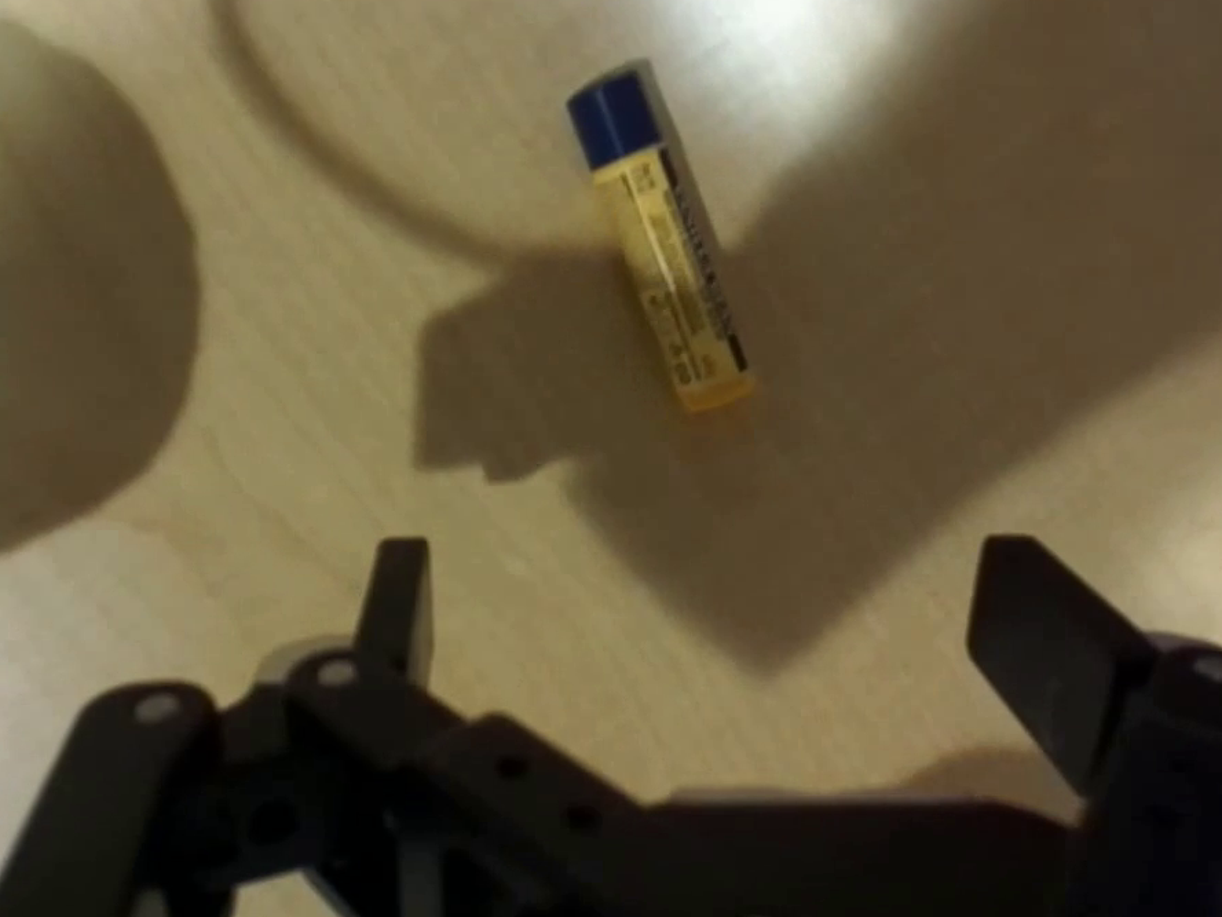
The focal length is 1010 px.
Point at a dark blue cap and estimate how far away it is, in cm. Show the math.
Location: (608, 105)
Opposite edges: (599, 82), (628, 155)
Size in the image = √((628 − 599)² + (155 − 82)²) = 79 px
Real size ≈ 1.5 cm
Distance = focal length × real size ÷ size in the image = 1010 × 1.5 ÷ 79 = 19.2 cm
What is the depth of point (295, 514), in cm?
20.2
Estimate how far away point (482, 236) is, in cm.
20.4
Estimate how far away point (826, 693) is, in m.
0.235
